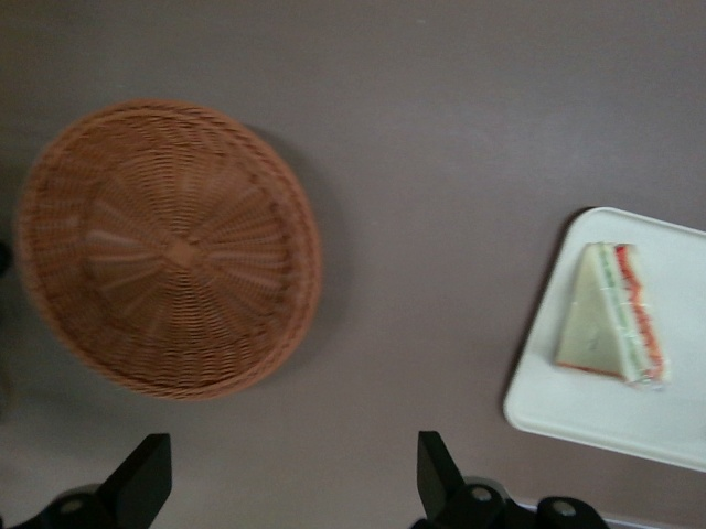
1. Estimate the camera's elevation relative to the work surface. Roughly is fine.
45 centimeters
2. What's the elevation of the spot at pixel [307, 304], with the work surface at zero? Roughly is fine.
4 centimeters
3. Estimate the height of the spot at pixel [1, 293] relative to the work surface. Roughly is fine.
0 centimeters
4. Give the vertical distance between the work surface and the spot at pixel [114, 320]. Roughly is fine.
2 centimeters
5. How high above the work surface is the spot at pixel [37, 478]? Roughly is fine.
0 centimeters
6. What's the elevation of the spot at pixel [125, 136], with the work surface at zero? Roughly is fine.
3 centimeters
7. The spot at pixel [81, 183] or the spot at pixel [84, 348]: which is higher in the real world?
the spot at pixel [84, 348]
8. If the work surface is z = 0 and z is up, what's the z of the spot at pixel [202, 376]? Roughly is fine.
4 centimeters
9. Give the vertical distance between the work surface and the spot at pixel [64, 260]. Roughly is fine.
3 centimeters
